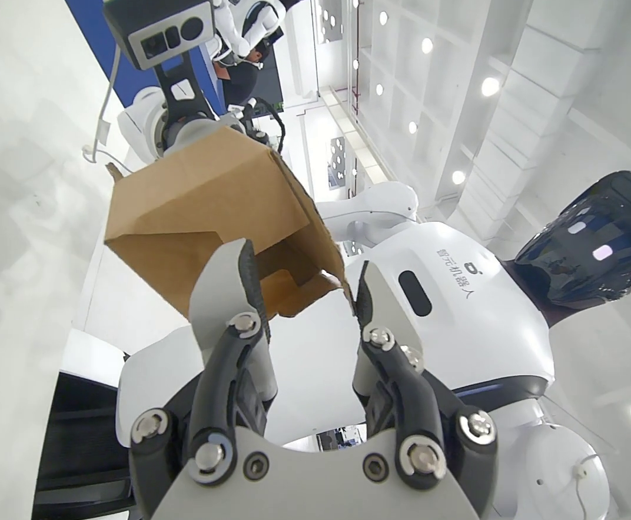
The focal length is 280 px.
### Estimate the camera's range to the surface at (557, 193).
Maybe 156.7in.

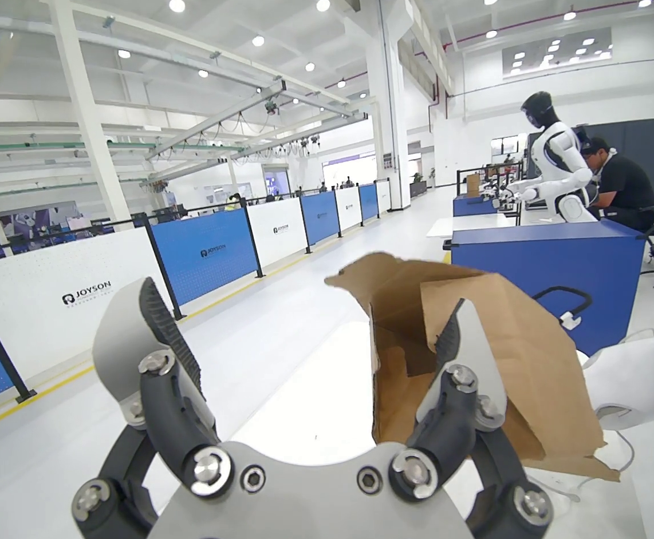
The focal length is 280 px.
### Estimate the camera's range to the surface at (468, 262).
Maybe 44.9in.

